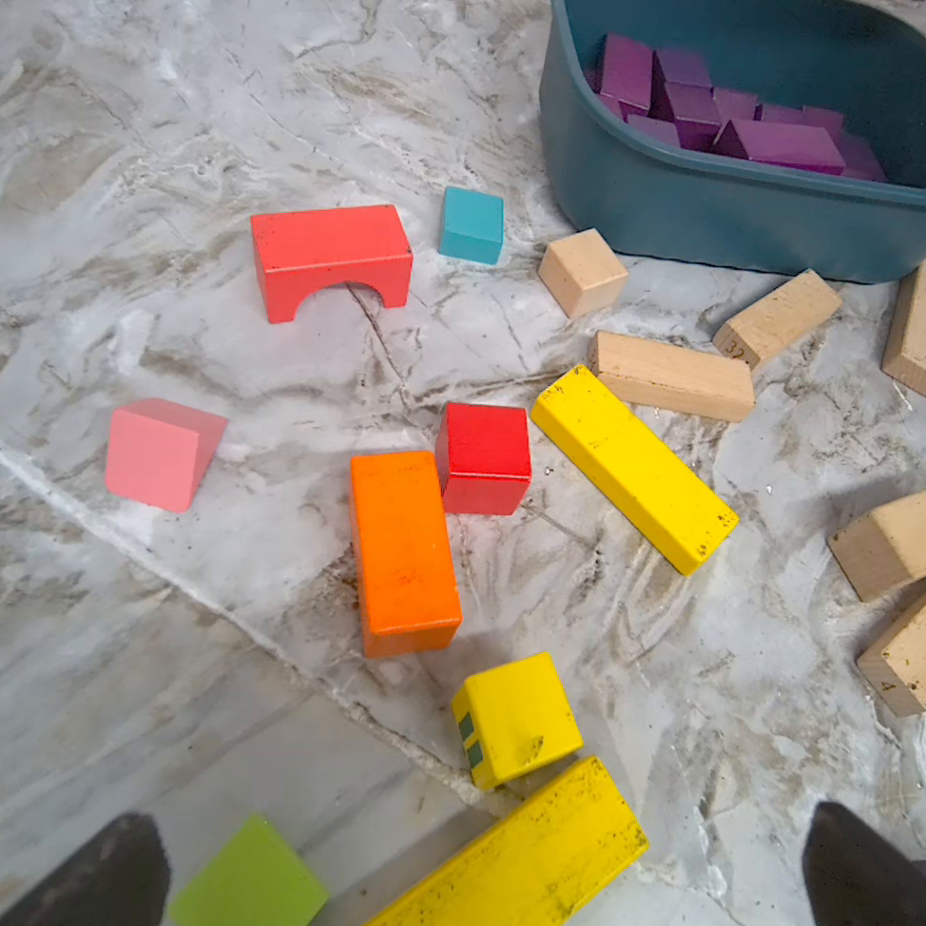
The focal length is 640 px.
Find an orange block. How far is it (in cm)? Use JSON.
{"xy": [404, 577], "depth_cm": 19.5}
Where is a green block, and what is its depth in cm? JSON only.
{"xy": [252, 901], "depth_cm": 16.8}
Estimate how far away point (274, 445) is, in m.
0.23
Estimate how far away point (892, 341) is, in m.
0.33
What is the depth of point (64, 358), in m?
0.23
